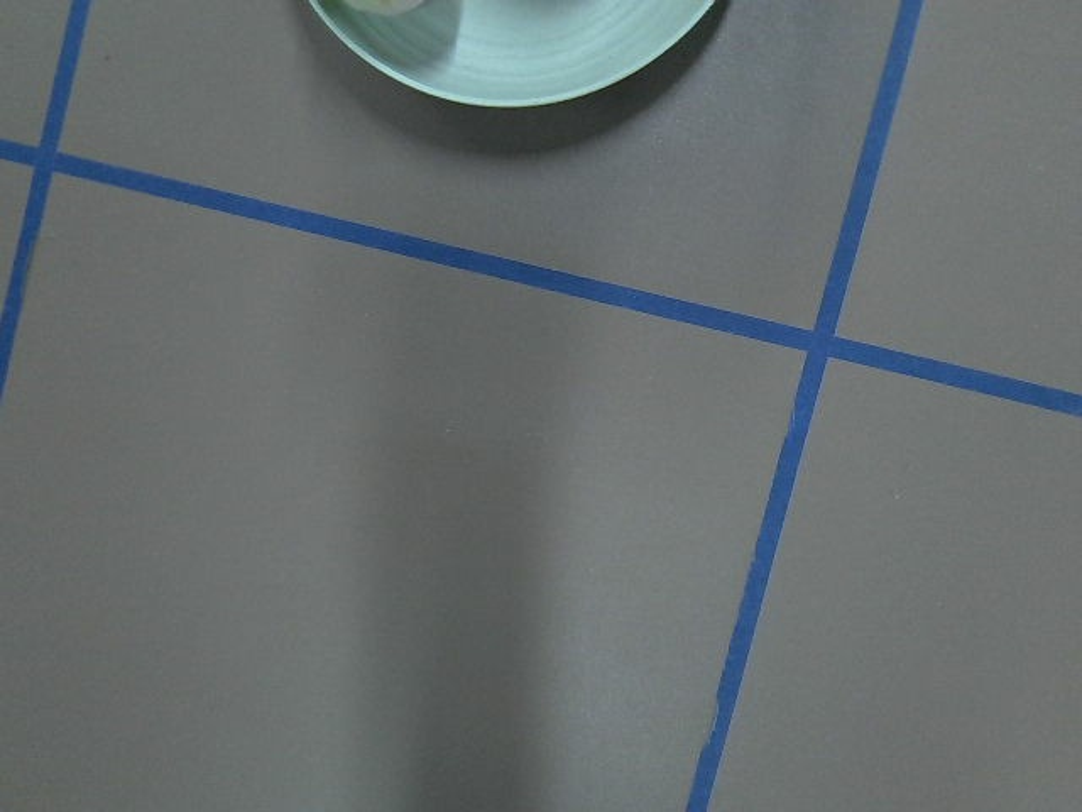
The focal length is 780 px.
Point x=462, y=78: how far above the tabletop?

around 1.8cm

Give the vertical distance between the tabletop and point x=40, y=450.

around 0.0cm

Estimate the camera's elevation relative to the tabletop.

around 39.0cm

